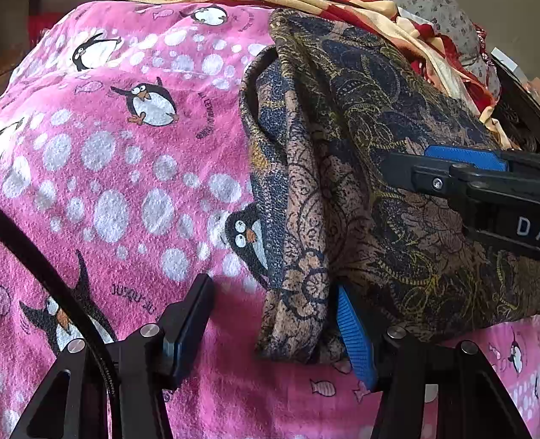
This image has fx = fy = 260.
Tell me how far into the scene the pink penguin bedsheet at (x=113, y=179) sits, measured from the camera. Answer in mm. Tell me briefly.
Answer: Depth: 114 mm.
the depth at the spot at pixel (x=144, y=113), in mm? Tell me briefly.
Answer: It's 136 mm away.
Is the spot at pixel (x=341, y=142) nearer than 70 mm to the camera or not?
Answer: No
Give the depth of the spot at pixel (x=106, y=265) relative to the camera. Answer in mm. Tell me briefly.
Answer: 100 mm from the camera.
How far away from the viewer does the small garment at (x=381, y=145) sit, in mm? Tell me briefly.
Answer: Roughly 180 mm.
